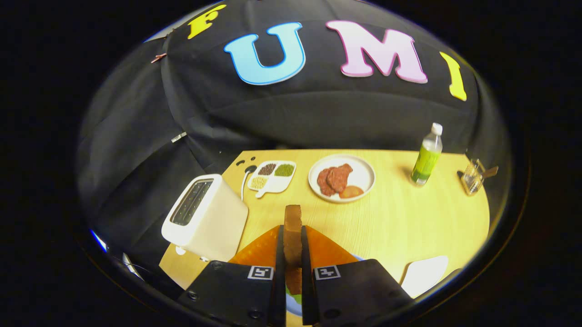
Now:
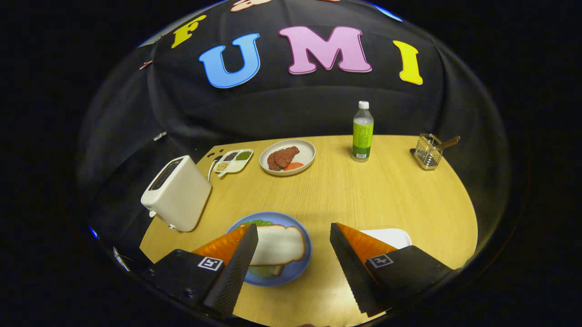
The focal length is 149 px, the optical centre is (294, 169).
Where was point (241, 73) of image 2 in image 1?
[280, 68]
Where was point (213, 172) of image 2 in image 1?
[247, 189]
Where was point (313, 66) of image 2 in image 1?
[369, 69]
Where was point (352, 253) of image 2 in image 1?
on the gripper
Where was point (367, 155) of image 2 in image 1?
[426, 180]
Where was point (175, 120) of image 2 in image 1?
[196, 119]
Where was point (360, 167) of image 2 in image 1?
[419, 194]
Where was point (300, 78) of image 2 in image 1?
[352, 81]
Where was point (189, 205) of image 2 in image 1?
[225, 239]
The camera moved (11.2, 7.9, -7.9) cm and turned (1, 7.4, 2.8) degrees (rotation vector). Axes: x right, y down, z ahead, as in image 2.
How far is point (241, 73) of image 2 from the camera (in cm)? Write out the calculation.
Match in image 1: (280, 68)
Lens distortion: too large to triangulate
Estimated depth ~ 50.6 cm
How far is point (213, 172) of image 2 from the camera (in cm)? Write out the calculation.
Match in image 1: (247, 189)
Lens distortion: too large to triangulate
Estimated depth ~ 57.5 cm
